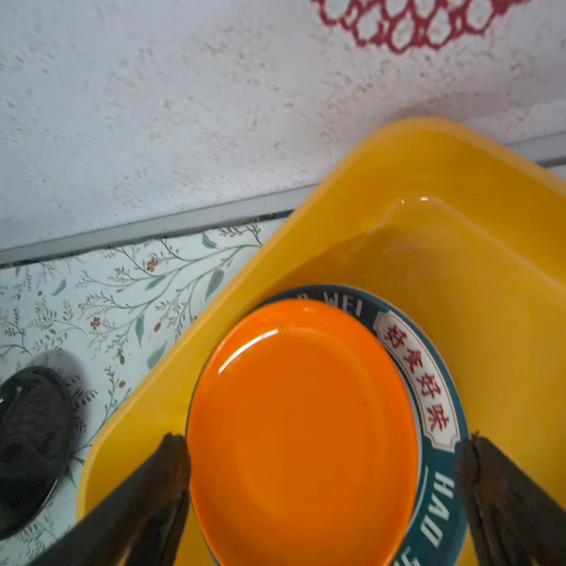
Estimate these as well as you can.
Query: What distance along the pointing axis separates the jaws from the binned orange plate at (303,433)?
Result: 71 mm.
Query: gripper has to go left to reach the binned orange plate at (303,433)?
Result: Yes.
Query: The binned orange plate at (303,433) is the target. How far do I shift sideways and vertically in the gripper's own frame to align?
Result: 15 mm left / 81 mm down.
